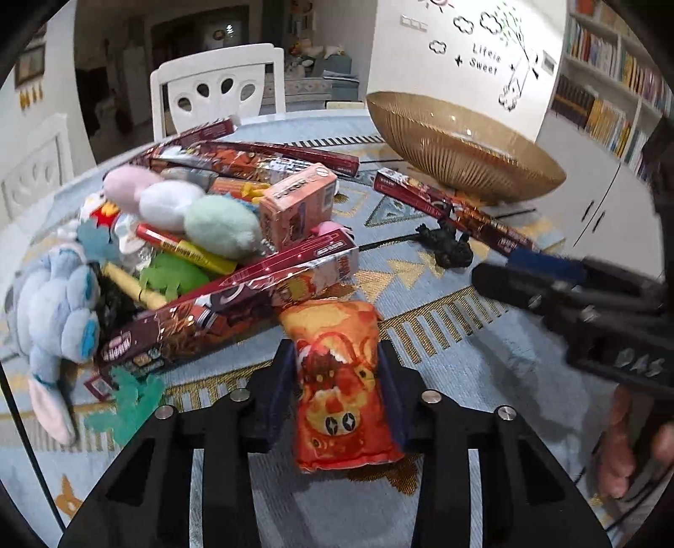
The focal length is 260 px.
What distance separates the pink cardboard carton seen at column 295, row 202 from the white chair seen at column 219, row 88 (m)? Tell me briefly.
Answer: ~0.642 m
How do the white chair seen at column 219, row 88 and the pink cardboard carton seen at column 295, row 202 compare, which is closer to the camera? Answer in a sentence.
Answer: The pink cardboard carton is in front.
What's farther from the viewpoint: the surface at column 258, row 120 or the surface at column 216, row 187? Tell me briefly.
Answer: Probably the surface at column 258, row 120.
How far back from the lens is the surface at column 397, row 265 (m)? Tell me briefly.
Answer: Looks like 0.175 m.
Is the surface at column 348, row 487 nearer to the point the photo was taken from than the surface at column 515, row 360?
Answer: yes
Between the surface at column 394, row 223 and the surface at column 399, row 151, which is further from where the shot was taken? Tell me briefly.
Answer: The surface at column 399, row 151, by depth.
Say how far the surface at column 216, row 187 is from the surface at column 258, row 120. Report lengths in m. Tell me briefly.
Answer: roughly 0.274 m
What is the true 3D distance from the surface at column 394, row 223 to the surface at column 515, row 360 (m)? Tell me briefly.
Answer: Estimated: 0.141 m.
